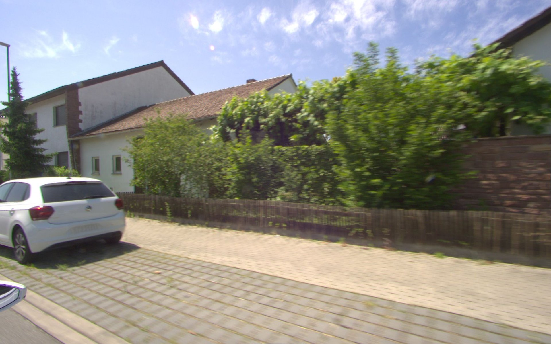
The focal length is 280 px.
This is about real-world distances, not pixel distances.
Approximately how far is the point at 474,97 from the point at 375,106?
2080 mm

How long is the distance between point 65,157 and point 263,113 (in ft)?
54.2

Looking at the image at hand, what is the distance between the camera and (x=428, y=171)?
6.56 metres

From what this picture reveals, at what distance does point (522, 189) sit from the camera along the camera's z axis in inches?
227

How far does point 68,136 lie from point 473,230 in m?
21.6

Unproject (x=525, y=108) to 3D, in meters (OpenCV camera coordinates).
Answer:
(5.09, -1.36, 5.75)

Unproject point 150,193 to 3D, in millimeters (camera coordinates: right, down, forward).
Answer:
(-4048, 503, 9081)

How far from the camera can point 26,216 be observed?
15.7 ft

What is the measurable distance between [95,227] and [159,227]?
2.42m

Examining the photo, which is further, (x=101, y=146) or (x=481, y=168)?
(x=101, y=146)

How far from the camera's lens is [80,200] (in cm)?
522

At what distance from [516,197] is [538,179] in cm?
50

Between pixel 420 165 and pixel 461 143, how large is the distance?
3.37 ft

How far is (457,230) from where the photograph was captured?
15.6 ft

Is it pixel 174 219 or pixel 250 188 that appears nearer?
pixel 250 188

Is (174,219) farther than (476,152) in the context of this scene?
Yes

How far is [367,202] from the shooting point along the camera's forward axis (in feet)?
19.3

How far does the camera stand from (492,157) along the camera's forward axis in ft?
19.5

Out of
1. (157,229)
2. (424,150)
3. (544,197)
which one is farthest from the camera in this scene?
(157,229)

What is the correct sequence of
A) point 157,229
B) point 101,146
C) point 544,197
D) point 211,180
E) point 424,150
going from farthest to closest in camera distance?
1. point 101,146
2. point 211,180
3. point 157,229
4. point 544,197
5. point 424,150

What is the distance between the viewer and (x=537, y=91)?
578cm

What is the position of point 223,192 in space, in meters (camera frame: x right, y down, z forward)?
(-1.81, 0.50, 9.65)

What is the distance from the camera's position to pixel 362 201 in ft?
19.7
